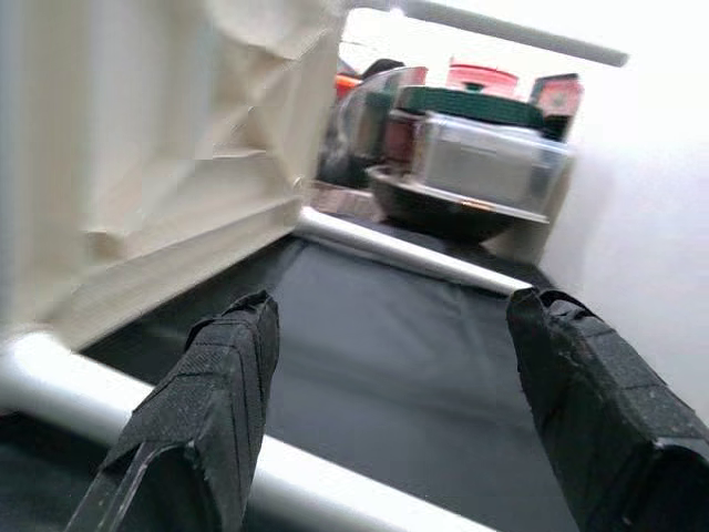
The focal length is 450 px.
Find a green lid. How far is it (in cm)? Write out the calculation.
Position in the image: (476, 105)
Endpoints: (399, 95), (542, 116)
Span in the image = sqrt((542 - 399)**2 + (116 - 95)**2) = 145 px
Real span ~ 30.5 cm
Depth = focal length * real span / span in the image = 450 * 30.5 / 145 = 94.7 cm
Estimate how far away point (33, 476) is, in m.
0.241
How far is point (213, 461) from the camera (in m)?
0.063
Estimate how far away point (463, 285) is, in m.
0.691
